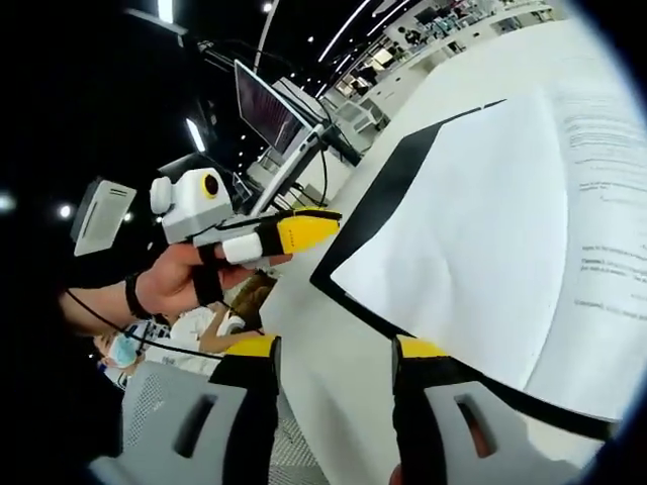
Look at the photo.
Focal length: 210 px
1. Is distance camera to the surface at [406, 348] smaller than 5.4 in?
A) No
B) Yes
B
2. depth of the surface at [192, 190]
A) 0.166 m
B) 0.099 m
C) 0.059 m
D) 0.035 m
A
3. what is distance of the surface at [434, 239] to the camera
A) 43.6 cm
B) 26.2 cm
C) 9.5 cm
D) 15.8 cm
D
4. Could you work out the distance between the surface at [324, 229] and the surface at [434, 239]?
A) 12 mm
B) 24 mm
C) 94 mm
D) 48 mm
C
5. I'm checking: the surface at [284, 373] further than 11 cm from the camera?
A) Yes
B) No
A
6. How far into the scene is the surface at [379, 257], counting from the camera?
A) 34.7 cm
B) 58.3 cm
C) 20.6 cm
C
